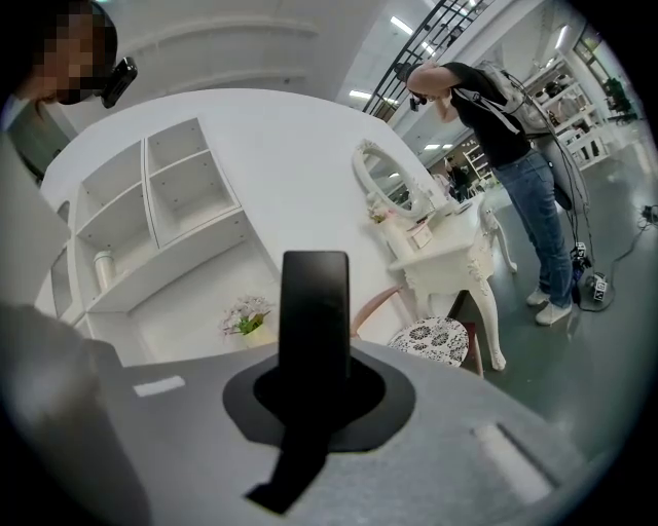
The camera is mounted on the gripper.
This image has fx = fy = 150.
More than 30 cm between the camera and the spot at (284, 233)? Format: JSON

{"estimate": true}

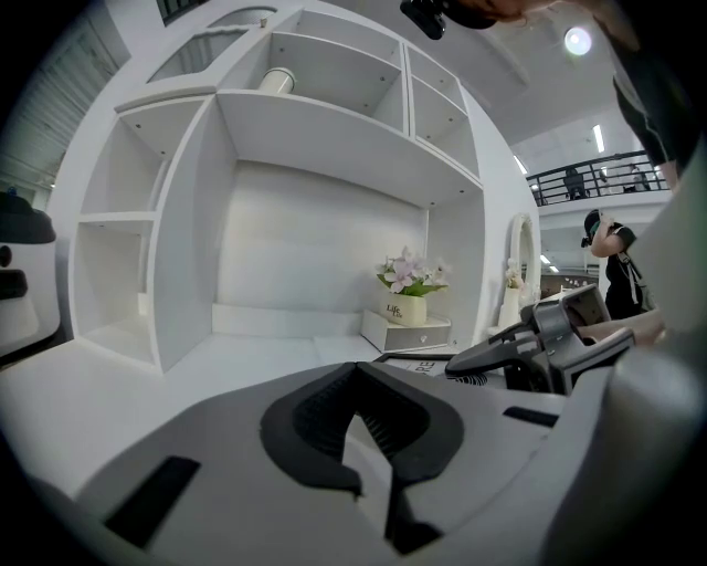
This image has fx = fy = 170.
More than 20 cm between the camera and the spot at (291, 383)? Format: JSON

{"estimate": false}

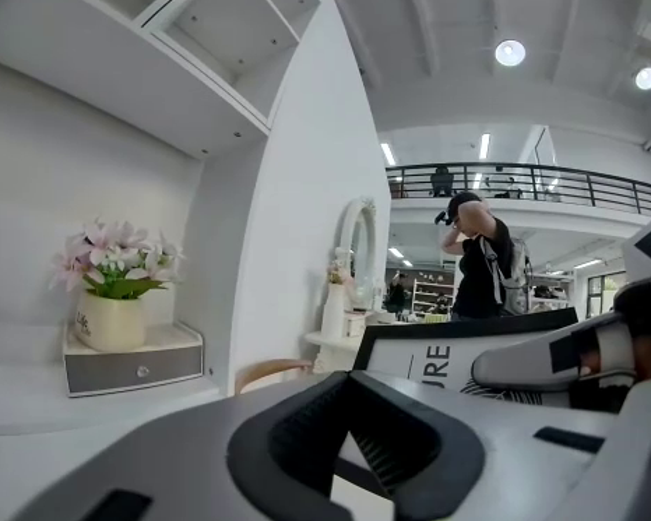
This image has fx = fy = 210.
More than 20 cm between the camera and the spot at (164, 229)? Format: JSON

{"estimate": true}

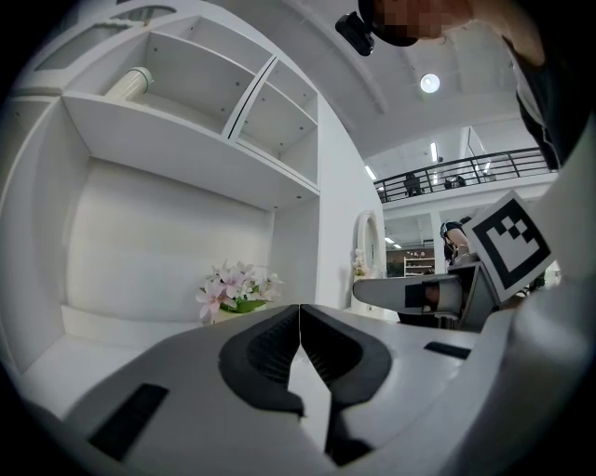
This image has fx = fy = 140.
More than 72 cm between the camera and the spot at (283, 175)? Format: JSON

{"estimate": false}

